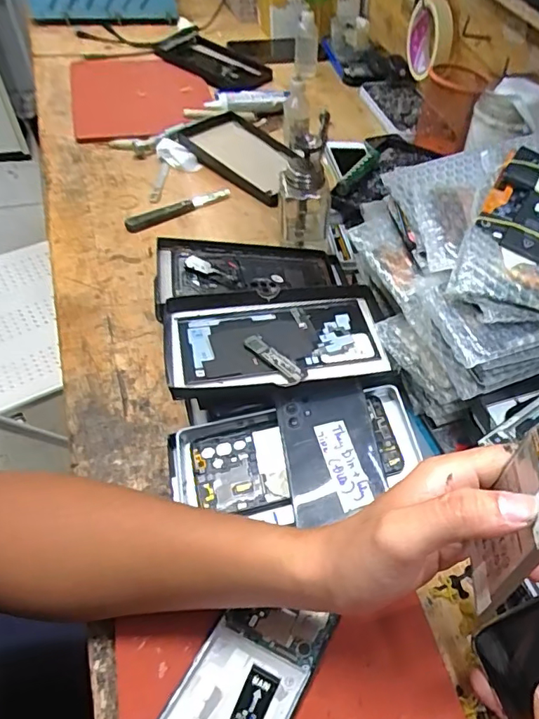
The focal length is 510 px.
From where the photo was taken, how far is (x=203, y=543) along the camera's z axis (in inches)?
10.93

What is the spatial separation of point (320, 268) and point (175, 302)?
17.4 centimetres

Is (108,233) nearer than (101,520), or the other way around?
(101,520)

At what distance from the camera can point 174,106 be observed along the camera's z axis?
82.9 centimetres

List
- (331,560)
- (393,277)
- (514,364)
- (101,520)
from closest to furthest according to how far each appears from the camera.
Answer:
1. (331,560)
2. (101,520)
3. (514,364)
4. (393,277)

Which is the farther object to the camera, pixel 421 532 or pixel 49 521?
pixel 49 521

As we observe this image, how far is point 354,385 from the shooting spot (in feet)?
1.33

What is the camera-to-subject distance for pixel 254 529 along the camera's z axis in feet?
0.91

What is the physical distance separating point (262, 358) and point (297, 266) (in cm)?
16.8

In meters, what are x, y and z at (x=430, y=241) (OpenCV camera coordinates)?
(0.118, -0.083, 0.375)

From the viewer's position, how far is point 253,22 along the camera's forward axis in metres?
1.01

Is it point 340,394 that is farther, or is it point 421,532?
point 340,394

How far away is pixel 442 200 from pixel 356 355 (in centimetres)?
13.4

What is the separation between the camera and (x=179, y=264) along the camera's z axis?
530 millimetres

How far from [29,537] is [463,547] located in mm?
251

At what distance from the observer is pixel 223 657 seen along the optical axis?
1.001ft

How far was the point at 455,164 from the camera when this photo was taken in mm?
426

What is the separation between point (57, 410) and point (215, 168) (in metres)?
0.43

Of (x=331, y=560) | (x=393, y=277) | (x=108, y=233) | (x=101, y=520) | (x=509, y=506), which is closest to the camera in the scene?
(x=509, y=506)

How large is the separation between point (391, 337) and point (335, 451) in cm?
10.5

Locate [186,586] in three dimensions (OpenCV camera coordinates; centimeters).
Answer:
(-4.7, 13.0, 28.1)

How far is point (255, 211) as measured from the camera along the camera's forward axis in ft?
2.16

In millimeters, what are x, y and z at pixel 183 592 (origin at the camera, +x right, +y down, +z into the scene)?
(-48, 134, 282)
